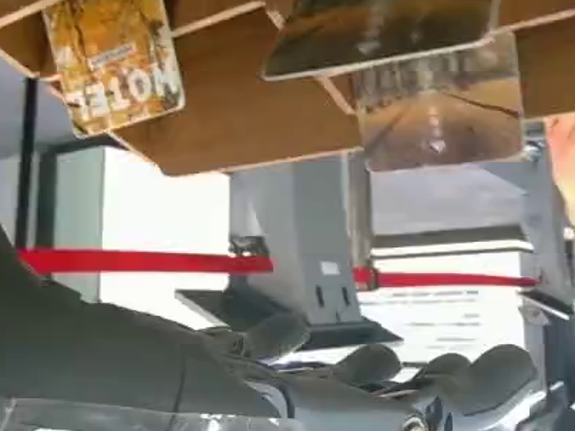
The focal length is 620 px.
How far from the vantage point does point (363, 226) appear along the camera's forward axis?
75.09 inches

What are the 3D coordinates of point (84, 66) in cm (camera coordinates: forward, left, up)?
(21.3, 6.5, 4.9)

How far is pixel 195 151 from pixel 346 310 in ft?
3.885

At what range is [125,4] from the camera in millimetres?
197

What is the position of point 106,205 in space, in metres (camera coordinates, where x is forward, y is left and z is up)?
(3.311, 0.906, 0.051)

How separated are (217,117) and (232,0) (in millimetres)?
66

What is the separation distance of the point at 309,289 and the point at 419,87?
3.737 feet

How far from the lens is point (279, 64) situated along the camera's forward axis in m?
0.142

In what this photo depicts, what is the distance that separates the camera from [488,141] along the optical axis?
0.593 feet

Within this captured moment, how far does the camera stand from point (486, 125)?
180mm

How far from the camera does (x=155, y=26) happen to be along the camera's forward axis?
19.2 cm

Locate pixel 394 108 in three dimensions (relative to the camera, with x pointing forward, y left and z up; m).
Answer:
(0.195, -0.035, 0.034)

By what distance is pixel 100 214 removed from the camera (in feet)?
10.875

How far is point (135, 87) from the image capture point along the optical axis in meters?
0.202

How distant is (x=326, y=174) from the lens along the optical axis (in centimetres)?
143.6
